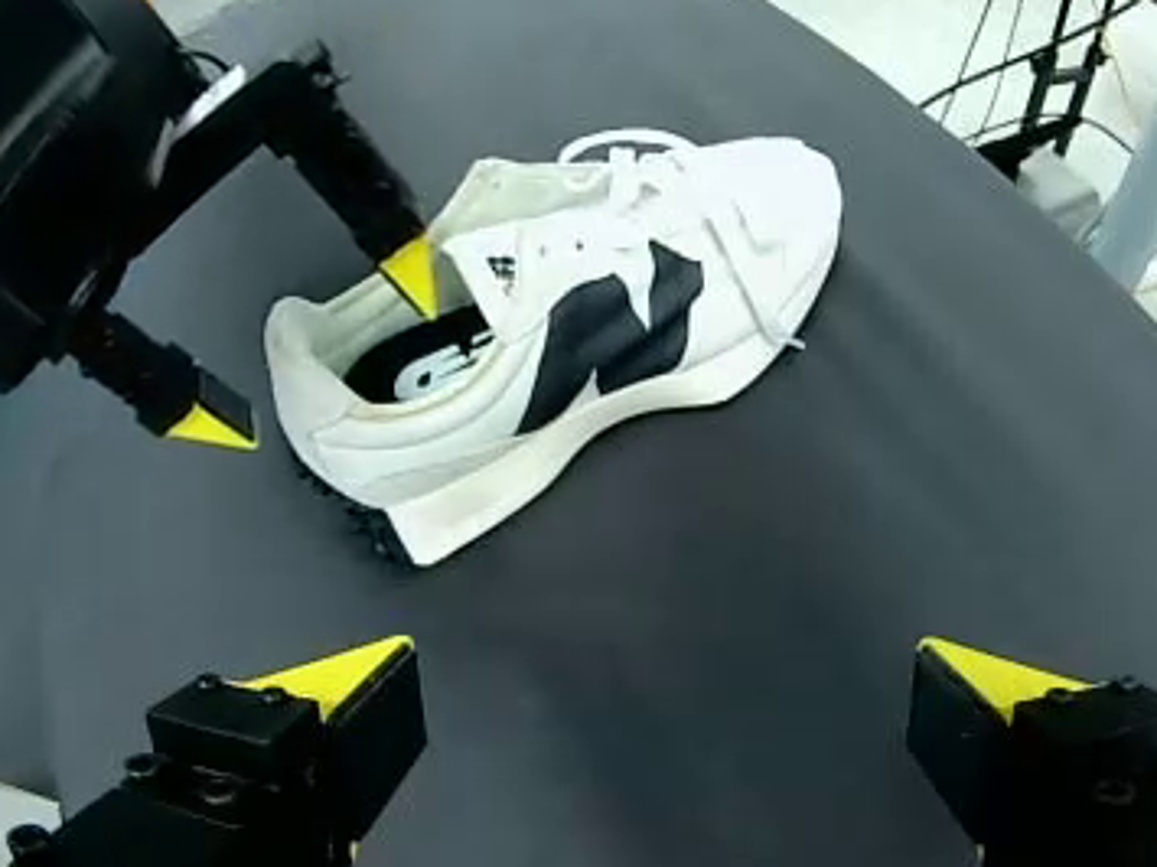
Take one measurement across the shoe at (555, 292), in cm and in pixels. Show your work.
Actual size ≈ 12.6 cm
Edges: (481, 160), (626, 419)
Apparent size = √((626 - 481)² + (419 - 160)²) = 297 px
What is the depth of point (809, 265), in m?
0.312
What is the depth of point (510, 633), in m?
0.265
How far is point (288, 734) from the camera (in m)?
0.063
